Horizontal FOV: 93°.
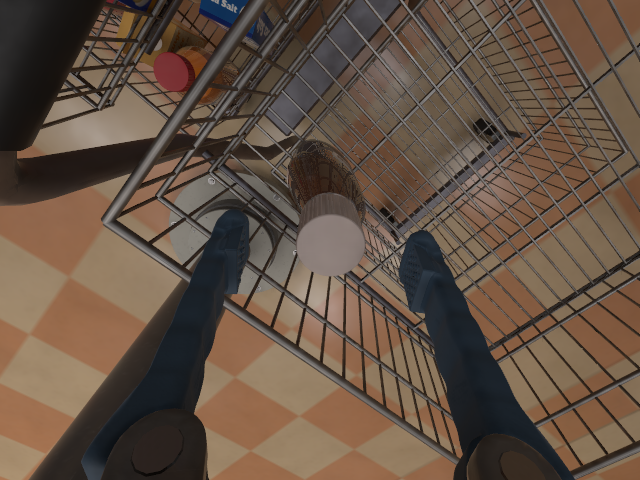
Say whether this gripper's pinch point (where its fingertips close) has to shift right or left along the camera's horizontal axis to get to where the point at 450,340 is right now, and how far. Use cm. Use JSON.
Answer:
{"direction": "right", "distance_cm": 4.3}

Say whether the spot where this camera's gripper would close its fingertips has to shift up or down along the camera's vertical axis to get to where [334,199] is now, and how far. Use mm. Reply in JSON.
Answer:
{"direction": "up", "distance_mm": 30}

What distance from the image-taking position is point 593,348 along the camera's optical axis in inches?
60.14

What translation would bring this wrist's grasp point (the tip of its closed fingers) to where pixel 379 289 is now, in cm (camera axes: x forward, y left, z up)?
(120.2, -26.7, -22.2)

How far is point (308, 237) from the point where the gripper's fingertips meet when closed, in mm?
12

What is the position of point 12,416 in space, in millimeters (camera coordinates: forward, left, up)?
(1762, 1789, -1027)

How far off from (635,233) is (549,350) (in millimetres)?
665

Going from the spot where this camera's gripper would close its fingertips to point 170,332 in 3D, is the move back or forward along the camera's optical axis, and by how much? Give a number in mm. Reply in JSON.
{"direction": "back", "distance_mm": 86}

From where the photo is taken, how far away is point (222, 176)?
43.83 inches

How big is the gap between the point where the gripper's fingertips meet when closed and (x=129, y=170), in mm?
177

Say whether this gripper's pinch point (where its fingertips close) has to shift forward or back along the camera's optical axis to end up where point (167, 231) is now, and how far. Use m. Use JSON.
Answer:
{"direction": "forward", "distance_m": 0.072}

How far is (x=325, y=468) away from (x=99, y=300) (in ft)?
5.597

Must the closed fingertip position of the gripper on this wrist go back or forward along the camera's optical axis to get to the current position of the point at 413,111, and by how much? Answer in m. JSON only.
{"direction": "forward", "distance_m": 0.172}

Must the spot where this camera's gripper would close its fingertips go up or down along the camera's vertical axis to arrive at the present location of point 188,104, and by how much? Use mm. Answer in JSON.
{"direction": "up", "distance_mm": 84}

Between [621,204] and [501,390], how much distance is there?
5.282 ft

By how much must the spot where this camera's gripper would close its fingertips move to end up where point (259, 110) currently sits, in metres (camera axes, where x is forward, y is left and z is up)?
(0.148, 0.069, 0.142)

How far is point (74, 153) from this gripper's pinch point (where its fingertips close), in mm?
172

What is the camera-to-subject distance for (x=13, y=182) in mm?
140

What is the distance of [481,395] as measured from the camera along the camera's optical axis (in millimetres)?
86

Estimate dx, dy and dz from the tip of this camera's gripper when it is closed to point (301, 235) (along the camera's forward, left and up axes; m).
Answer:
(0.001, 0.015, 0.006)
